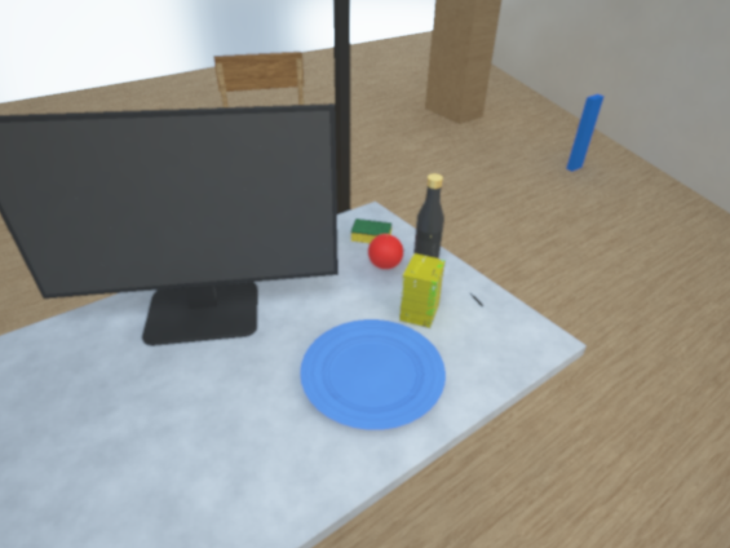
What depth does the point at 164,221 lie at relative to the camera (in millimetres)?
906

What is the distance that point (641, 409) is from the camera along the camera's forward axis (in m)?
1.888

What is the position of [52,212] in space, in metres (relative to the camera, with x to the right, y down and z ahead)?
(-0.525, -0.103, 0.864)

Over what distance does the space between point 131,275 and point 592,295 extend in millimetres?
2108

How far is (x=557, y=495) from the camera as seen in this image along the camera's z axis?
63.41 inches

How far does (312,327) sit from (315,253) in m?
0.149

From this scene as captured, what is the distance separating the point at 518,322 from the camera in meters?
1.043

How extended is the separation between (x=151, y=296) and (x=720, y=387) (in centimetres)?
209.7

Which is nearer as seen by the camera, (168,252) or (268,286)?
(168,252)

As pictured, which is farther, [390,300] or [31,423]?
[390,300]

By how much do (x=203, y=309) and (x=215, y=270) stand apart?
4.21 inches

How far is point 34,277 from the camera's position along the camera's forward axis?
3.065 feet

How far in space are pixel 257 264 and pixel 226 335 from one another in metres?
0.150

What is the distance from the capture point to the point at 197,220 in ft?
3.000

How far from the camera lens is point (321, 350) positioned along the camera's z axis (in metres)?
0.955

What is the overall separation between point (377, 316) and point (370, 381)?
0.593 ft

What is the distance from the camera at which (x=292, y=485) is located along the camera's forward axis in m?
0.752

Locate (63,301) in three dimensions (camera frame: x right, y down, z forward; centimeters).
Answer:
(-136.5, 12.7, 231.8)

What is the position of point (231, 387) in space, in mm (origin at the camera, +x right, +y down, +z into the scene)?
(-236, 201, 898)

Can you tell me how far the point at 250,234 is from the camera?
949 mm
